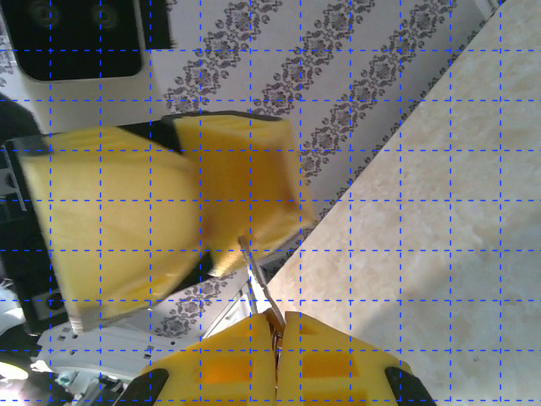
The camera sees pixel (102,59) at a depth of 124mm.
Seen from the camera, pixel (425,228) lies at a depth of 455mm.
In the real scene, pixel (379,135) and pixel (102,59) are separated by 668mm, point to point.
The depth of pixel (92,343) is 394mm.
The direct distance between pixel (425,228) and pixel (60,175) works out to 468mm.
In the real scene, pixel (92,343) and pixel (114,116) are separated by 361mm, point to point.
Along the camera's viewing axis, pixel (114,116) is 134mm out.
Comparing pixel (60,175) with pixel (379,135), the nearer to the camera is pixel (60,175).
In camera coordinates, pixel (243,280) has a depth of 762mm.
